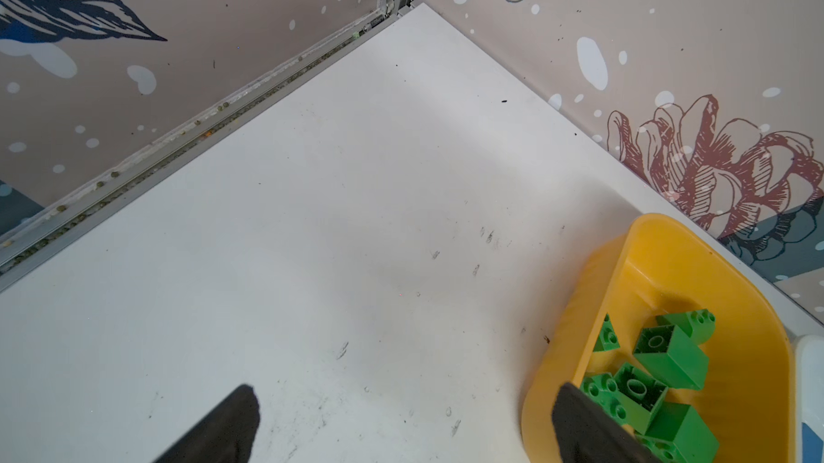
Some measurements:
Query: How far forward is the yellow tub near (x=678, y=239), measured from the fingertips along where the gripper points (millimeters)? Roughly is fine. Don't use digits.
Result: One hundred eighty-three millimetres.
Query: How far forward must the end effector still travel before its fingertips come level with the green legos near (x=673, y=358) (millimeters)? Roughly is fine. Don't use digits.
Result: One hundred seventeen millimetres.
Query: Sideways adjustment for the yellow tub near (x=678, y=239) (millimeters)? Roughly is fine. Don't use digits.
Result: Right by two hundred fifty-seven millimetres.
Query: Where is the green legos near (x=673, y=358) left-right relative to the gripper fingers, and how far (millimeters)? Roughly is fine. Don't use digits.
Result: Right by two hundred twenty-seven millimetres.
